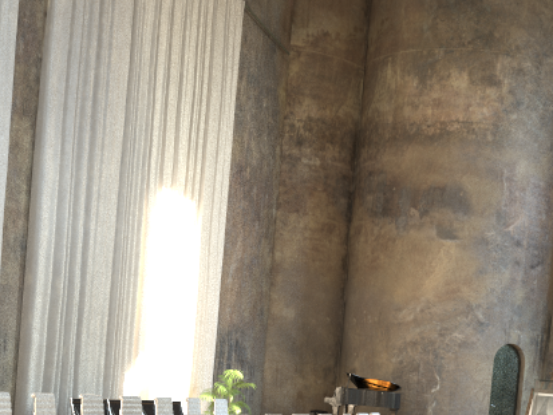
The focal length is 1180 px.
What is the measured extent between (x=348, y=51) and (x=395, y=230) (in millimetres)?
4709

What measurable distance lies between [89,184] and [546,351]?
13.5 m

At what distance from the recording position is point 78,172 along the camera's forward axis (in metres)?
17.8

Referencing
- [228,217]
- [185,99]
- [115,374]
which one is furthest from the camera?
[228,217]

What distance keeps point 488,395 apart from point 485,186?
15.3ft

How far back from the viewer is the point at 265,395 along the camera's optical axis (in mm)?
27455

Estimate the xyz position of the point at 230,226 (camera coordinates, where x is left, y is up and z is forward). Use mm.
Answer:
(934, -415, 24932)

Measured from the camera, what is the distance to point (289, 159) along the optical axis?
28.3 metres

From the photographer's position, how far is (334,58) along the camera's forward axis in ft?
95.1

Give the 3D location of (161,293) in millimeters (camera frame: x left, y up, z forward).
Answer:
(2008, -1500, 20881)

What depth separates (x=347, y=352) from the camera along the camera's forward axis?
28.0 meters

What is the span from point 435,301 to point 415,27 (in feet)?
20.3

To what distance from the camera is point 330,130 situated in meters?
28.8

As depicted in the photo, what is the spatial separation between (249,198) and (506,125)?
6010 millimetres

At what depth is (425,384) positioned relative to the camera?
26.2 metres

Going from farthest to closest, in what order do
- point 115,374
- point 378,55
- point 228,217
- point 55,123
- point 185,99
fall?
point 378,55
point 228,217
point 185,99
point 115,374
point 55,123

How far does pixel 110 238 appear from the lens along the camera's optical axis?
1885 centimetres

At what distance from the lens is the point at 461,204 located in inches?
1051

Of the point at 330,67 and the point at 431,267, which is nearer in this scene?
the point at 431,267

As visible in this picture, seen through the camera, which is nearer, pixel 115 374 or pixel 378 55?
pixel 115 374

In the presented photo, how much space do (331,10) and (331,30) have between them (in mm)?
447

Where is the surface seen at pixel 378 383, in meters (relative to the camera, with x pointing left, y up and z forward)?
(-2.19, -3.75, 25.36)

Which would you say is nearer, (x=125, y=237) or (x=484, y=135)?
(x=125, y=237)
